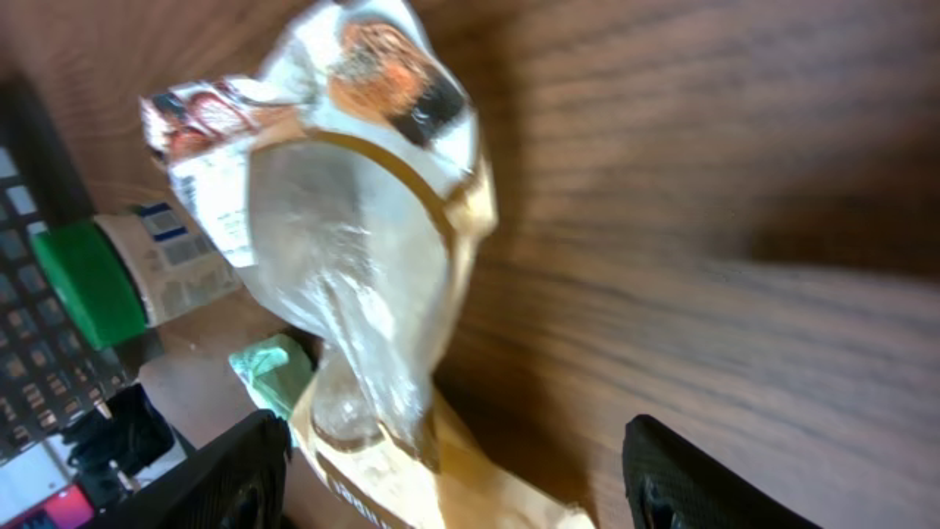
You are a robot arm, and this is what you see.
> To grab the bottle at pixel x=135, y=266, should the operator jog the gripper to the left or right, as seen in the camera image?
left
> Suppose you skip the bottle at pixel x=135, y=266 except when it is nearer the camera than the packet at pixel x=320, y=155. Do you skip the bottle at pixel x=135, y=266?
yes
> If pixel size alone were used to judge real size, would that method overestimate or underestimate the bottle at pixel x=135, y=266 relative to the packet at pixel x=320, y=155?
underestimate
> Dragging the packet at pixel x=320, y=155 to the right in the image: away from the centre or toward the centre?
toward the centre
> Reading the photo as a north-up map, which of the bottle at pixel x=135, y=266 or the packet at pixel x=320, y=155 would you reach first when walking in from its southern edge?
the bottle
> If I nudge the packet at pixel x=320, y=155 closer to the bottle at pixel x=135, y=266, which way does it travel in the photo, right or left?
left
